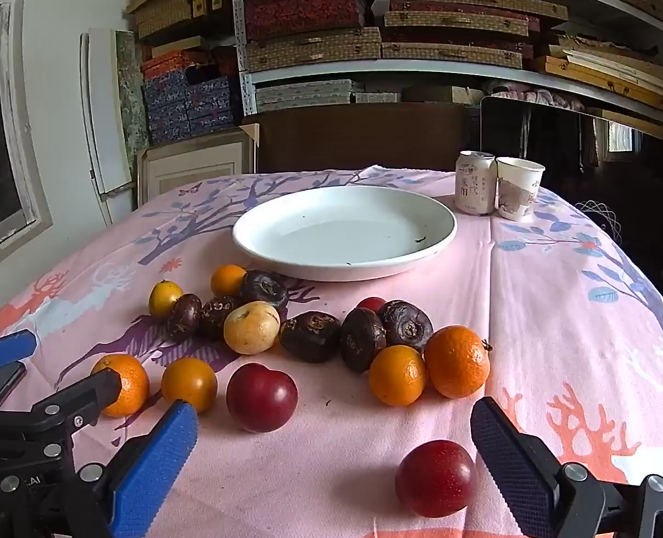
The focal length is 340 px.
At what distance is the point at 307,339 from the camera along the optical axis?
9.09 inches

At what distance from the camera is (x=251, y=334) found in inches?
9.02

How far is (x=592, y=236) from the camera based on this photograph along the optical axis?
358mm

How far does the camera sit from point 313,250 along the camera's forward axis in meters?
0.386

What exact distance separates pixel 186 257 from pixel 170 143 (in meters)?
1.274

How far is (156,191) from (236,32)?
31.62 inches

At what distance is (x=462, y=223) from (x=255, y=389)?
36.9 cm

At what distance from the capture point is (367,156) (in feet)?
4.055

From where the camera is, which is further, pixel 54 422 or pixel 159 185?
pixel 159 185

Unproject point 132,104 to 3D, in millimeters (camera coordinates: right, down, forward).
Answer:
(-985, -855, 1334)

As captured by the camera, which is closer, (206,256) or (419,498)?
(419,498)

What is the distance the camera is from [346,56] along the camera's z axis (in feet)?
3.593

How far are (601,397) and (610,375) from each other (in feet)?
0.088

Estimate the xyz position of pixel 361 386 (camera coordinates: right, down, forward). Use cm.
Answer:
(2.0, 7.6, 21.0)

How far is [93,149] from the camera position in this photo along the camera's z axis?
118.5 cm

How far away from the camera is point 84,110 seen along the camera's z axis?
1.080m

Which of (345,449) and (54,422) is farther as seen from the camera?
(345,449)

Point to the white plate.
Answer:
(278, 256)
